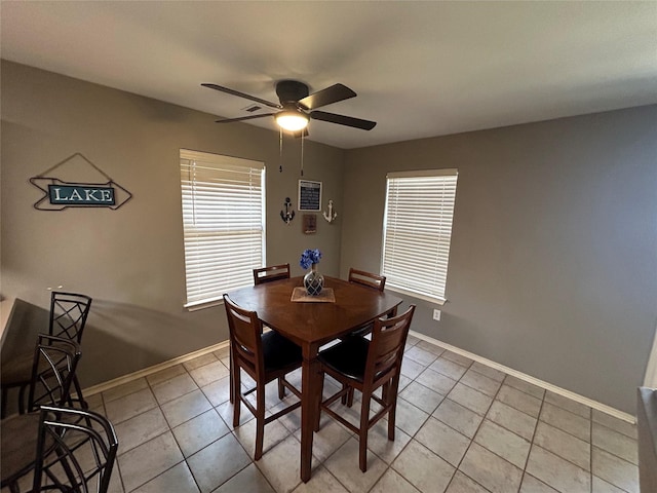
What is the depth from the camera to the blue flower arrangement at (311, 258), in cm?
210.5
